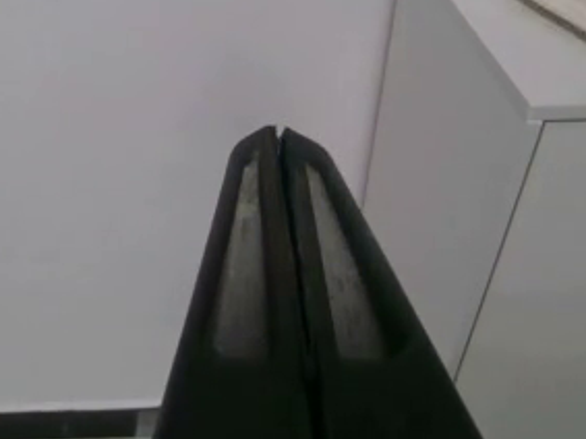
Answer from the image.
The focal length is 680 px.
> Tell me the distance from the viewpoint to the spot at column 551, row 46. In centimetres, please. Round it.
~41cm
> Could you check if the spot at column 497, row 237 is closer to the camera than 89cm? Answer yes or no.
yes
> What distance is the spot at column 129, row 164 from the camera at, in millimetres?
~671mm
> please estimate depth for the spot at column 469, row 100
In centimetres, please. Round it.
~44cm
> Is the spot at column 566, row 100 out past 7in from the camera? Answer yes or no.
yes
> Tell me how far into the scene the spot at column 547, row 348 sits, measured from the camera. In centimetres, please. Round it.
~49cm
